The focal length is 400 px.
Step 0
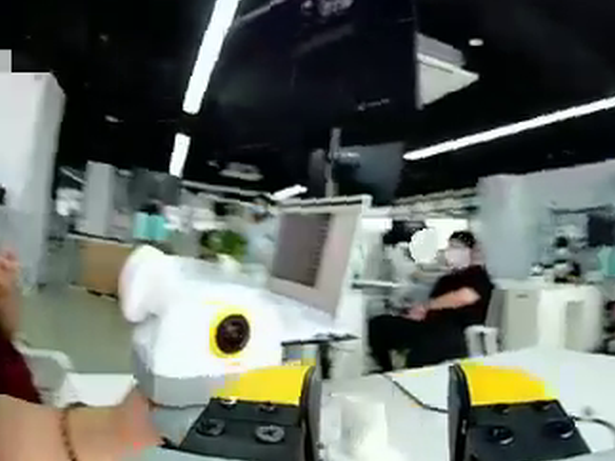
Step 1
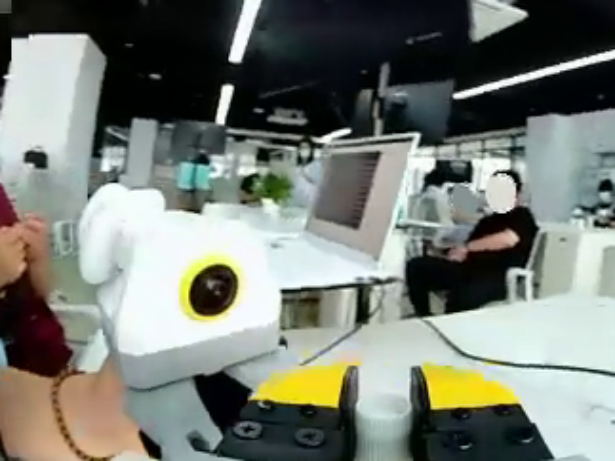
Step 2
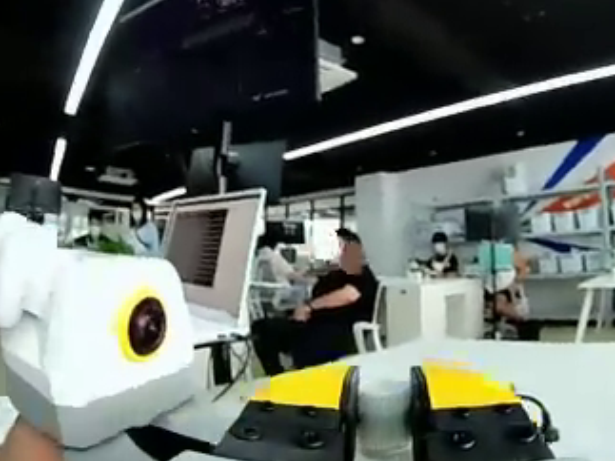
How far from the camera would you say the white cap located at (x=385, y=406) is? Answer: I'd say 4 inches.
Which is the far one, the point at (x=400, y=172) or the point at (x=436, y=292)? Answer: It would be the point at (x=400, y=172).
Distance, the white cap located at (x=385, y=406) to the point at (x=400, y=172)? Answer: My estimate is 251 inches.
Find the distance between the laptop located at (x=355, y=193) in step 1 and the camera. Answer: Roughly 31 inches.
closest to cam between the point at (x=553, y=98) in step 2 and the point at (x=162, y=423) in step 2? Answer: The point at (x=162, y=423) in step 2, I think.
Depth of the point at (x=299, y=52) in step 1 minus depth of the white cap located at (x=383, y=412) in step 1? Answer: By about 29 inches.
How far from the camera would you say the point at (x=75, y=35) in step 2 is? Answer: Approximately 115 inches.
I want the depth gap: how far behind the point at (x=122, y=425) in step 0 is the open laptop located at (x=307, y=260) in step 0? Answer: Looks like 25 inches.
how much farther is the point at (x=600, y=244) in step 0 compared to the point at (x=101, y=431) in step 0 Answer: Looks like 114 inches.
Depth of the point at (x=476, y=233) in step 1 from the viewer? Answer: Roughly 93 inches.
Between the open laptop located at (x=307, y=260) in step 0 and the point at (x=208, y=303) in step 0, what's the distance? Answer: Looks like 25 inches.
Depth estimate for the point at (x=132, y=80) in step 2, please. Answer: Around 33 inches.
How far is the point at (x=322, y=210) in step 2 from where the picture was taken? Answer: I'd say 243 inches.
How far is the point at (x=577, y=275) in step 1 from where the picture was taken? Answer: Its depth is about 106 inches.
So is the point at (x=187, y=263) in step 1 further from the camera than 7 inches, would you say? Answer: no
